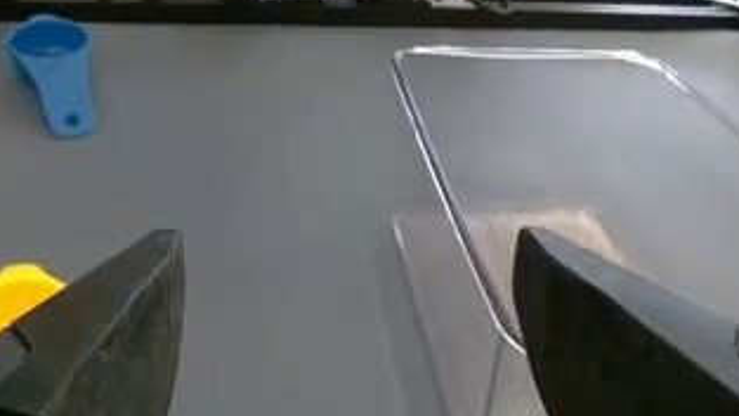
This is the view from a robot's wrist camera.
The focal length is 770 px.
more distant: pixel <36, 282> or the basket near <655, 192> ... The basket near <655, 192>.
